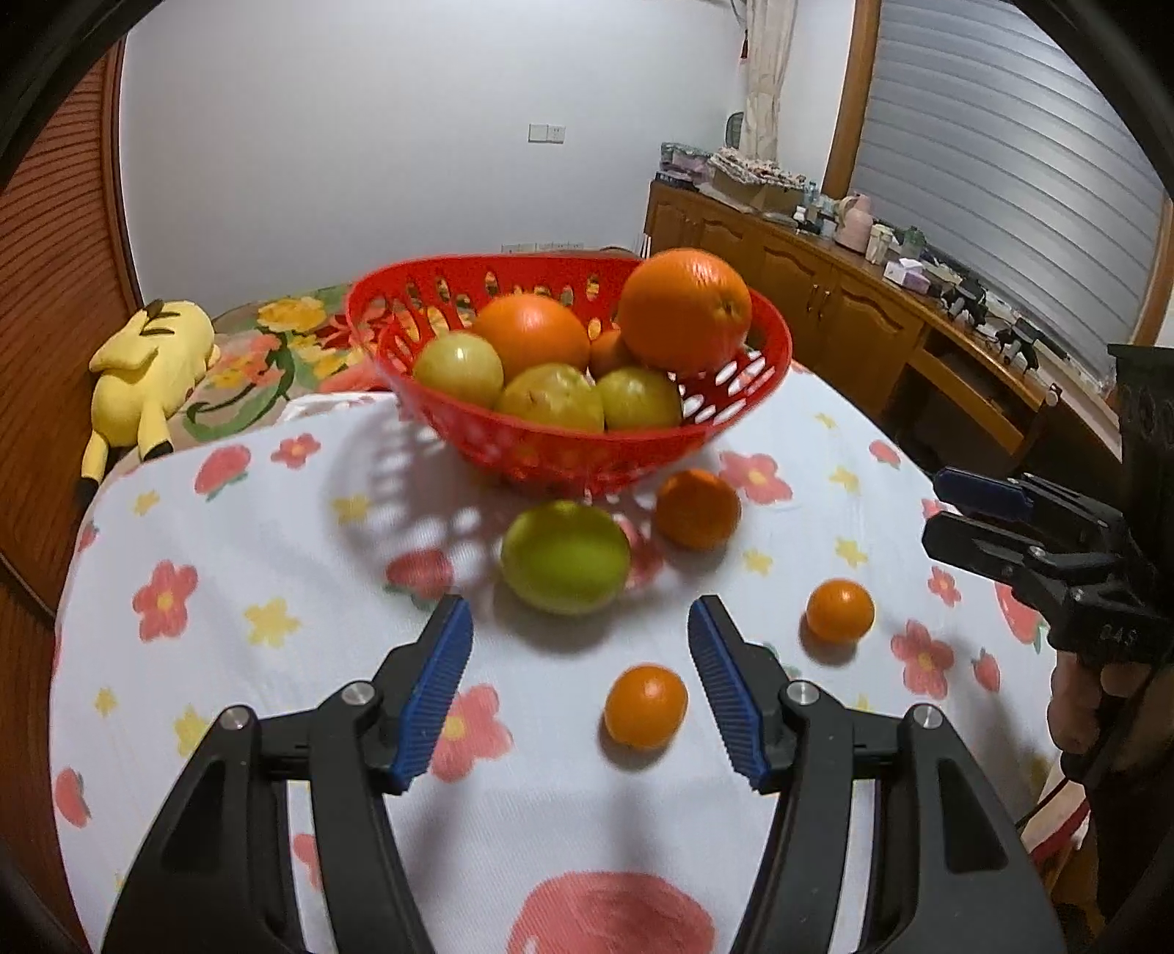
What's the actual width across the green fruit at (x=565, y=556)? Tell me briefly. About 0.054 meters, judging by the image.
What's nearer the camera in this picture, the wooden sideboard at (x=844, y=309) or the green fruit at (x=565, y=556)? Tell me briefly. The green fruit is the nearer one.
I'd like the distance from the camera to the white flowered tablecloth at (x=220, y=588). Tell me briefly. Roughly 0.177 meters.
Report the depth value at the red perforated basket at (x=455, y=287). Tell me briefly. Maybe 0.288 meters.
